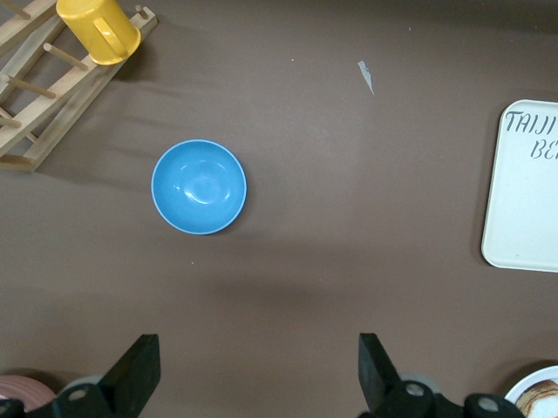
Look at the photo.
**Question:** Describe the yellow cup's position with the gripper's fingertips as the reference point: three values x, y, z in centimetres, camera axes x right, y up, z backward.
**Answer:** (-21.1, 28.3, -24.1)

